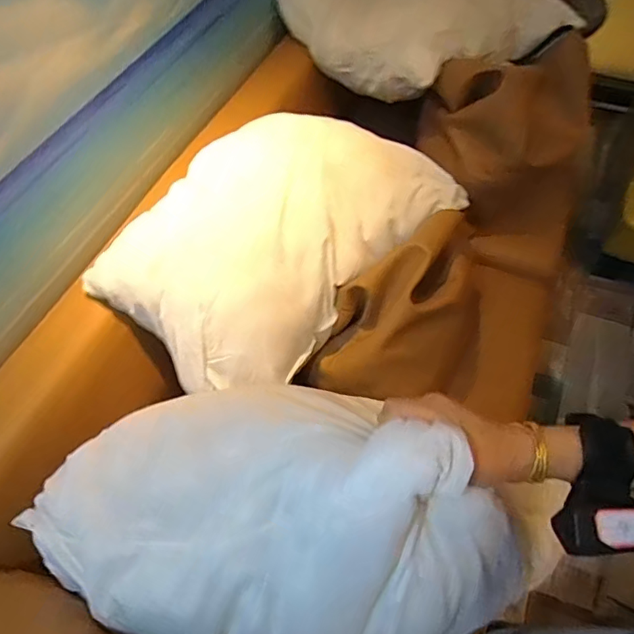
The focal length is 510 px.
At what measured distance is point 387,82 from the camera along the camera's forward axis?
1.142 meters

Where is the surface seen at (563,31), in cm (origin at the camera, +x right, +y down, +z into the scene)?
(53.5, -62.0, 110.3)

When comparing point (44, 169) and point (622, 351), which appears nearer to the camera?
point (44, 169)

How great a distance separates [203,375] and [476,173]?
0.714 meters

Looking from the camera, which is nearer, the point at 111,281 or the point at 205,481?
the point at 205,481

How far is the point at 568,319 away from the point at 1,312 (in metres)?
1.672

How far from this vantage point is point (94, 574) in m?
0.532

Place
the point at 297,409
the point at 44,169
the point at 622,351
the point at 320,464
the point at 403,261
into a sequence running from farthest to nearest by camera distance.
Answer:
1. the point at 622,351
2. the point at 44,169
3. the point at 403,261
4. the point at 297,409
5. the point at 320,464

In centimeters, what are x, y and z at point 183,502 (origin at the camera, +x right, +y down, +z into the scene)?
(-13.0, 18.1, 49.5)

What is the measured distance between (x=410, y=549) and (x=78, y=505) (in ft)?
1.334

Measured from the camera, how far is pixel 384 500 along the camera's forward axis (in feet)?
1.081

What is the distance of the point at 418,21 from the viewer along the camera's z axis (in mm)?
1211

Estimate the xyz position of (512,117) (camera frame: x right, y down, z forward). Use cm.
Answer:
(39.8, -40.7, 103.4)

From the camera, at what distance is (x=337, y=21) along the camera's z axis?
125.4 centimetres

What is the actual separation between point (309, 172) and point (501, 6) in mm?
733

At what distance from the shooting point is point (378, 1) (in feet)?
3.913

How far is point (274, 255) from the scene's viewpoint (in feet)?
2.736

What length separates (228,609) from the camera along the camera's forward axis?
451 millimetres

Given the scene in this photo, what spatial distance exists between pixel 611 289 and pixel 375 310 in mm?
1281

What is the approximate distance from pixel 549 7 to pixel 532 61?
0.133 m

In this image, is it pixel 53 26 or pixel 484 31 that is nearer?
pixel 53 26

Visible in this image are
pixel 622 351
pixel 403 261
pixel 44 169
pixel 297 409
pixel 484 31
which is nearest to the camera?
pixel 297 409

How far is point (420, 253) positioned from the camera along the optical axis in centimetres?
77.8
